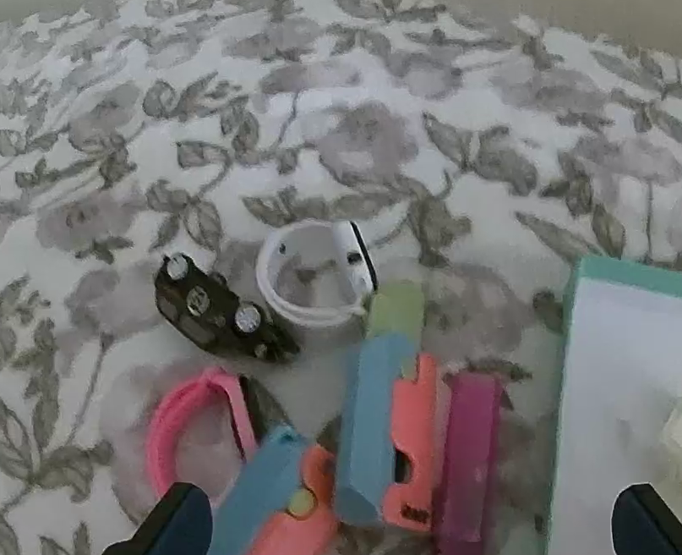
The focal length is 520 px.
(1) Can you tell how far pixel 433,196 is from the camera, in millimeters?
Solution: About 257mm
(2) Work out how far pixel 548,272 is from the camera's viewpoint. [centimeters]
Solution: About 22.6cm
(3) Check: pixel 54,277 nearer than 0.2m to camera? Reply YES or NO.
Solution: NO
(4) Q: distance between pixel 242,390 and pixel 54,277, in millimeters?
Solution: About 148mm
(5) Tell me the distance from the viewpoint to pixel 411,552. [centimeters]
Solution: About 16.8cm
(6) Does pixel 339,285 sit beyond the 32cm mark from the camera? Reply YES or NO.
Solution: NO
